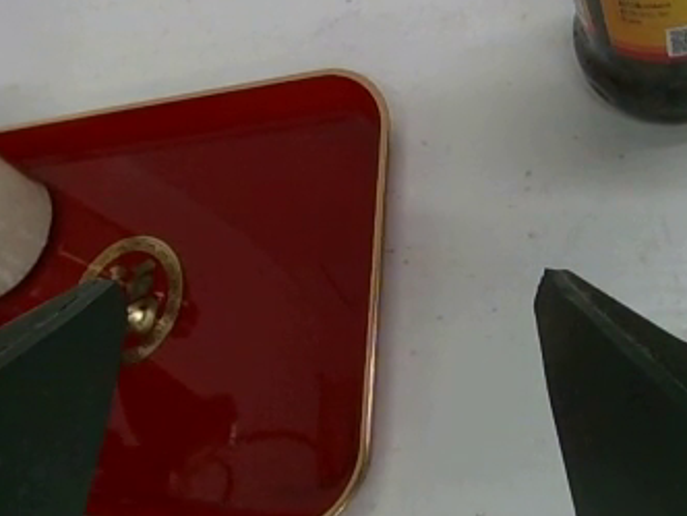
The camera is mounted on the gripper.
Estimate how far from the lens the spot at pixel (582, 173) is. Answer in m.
Approximately 0.276 meters.

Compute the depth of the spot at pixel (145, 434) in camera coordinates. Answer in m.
Approximately 0.311 meters.

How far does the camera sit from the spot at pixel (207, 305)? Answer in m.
Approximately 0.319 meters.

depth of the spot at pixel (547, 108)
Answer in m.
Approximately 0.289 meters.

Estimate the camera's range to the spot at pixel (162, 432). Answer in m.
Approximately 0.309 meters.

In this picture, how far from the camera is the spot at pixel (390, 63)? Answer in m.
Approximately 0.324 meters.

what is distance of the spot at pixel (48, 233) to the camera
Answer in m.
Approximately 0.368 meters.

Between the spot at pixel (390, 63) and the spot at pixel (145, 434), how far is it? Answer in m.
Approximately 0.172 meters.

